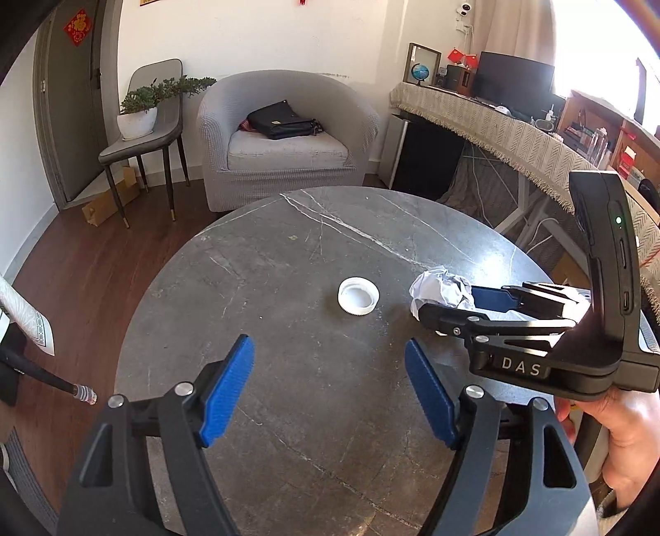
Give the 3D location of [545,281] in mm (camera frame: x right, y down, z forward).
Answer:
(301, 11, 253)

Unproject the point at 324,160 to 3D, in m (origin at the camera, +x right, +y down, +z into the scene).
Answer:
(-0.013, -0.442, 0.925)

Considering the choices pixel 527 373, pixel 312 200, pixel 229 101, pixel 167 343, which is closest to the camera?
pixel 527 373

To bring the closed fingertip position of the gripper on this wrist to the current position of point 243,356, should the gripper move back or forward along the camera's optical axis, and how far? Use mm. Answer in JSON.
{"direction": "back", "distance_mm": 29}

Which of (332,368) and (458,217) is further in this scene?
(458,217)

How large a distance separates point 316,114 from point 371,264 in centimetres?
115.3

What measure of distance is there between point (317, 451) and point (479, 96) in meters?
1.815

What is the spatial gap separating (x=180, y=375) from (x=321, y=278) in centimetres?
13.5

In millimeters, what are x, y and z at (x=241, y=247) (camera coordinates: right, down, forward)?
(-80, -24, 227)

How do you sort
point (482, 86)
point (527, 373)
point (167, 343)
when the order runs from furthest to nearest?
point (482, 86)
point (167, 343)
point (527, 373)

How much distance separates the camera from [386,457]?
4.59 inches

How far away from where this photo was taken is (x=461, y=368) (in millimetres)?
162

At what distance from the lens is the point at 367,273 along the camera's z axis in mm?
222

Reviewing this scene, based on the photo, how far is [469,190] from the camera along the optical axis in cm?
139.2

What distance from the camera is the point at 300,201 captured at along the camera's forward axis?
295mm

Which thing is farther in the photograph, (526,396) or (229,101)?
(229,101)

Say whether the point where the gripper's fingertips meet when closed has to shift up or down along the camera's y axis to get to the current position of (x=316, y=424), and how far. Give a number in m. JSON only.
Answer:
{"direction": "down", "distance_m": 0.054}

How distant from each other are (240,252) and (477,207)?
5.108 ft

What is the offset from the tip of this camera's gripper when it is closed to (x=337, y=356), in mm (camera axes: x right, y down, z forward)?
(6, 21, 33)

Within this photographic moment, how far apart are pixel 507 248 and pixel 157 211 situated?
1.477 meters

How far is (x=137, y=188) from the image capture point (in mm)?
1203

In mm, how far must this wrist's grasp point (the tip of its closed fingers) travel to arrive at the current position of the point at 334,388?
41

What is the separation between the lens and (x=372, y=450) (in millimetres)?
120

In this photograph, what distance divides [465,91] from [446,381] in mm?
1778

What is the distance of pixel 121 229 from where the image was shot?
100.1 centimetres

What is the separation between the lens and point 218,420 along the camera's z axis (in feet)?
0.226

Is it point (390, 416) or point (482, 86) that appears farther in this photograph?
point (482, 86)
